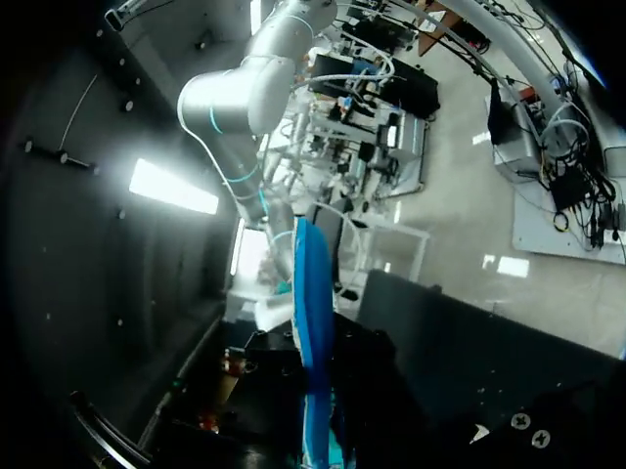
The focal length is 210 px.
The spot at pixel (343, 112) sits 2.05m from the camera.
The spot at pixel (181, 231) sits 3.60m from the camera.
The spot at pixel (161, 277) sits 3.03m from the camera.
